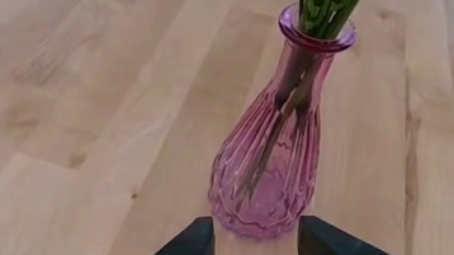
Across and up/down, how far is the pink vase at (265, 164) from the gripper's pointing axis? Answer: right by 17 millimeters, down by 22 millimeters
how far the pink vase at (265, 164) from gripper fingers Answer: 128 millimeters
